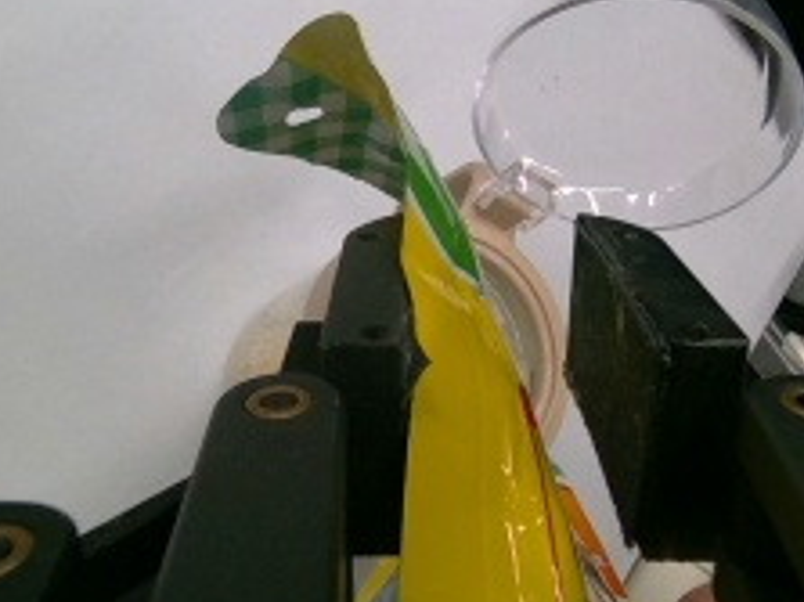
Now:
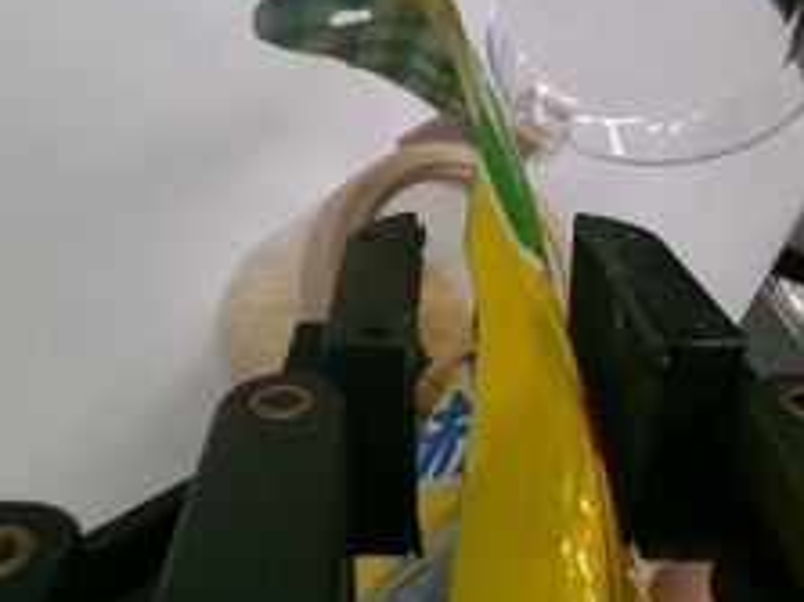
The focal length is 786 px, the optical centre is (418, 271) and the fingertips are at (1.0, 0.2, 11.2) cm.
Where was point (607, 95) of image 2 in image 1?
[589, 165]
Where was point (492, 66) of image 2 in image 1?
[478, 142]
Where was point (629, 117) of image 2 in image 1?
[609, 185]
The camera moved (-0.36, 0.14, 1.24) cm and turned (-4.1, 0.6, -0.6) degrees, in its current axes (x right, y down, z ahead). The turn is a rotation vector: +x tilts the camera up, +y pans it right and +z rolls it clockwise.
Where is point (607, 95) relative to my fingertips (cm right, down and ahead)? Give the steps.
In image 1: (589, 165)
Lens distortion: small
With the camera's turn undone = (589, 165) rotated by (4.1, -0.6, 0.6) degrees = (584, 109)
Shift in x = 584 − 607 = -23 px
Pixels from centre = 584 − 418 = 166 px
Depth = (focal length × move right − pixels from centre × move ahead) / shift = (786 × (-0.36) − 166 × 1.24) / (-23) = (-282.96 − 205.84) / (-23) = -488.8 / (-23) = 21.3 cm
Right of the camera = (x − centre x) × depth / focal length = (607 − 418) × 21.3 / 786 = 5.1 cm
Down from the camera = (y − centre y) × depth / focal length = (95 − 271) × 21.3 / 786 = -4.8 cm
From the fingertips = (right, down, depth) − fingertips = (5.1, -4.8, 21.3) − (1.0, 0.2, 11.2) = (4.1, -5.0, 10.1) cm
Between the fingers? no
